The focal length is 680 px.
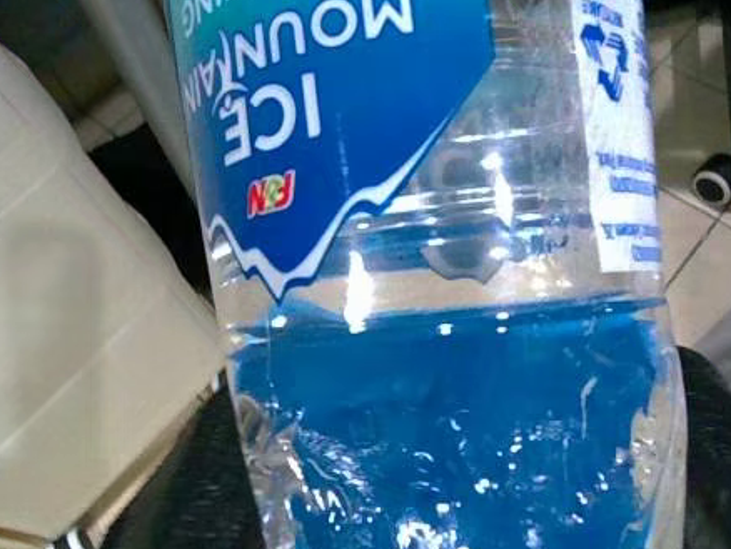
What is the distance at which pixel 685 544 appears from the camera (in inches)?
2.43

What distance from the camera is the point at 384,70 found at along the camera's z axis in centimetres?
6.2

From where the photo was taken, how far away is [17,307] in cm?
47.7

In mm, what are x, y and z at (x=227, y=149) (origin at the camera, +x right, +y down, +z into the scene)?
(-14, -12, 70)

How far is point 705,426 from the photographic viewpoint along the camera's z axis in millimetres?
67

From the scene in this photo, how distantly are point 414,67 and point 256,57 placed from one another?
0.61 inches

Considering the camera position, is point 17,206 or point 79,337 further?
point 79,337

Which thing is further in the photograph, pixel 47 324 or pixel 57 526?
pixel 57 526

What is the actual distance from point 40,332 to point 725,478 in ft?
1.709

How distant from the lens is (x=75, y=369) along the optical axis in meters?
0.556

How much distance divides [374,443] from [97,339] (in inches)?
21.17

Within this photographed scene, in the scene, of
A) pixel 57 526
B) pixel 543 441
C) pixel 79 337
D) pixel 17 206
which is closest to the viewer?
pixel 543 441

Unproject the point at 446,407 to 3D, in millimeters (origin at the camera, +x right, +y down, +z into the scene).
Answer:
(7, 12, 61)

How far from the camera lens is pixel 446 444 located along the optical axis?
0.199 feet

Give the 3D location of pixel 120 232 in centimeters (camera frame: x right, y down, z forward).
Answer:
(-17.9, -3.0, 51.2)

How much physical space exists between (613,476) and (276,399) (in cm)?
3.3

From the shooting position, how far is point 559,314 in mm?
63

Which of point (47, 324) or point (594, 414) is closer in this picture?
point (594, 414)

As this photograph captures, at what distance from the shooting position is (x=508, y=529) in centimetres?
5.9

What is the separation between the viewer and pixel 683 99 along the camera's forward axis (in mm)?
872

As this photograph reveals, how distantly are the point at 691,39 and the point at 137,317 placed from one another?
799 mm

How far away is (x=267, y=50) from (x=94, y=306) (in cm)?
50.6

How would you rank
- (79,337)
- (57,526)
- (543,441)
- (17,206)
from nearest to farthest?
(543,441)
(17,206)
(79,337)
(57,526)
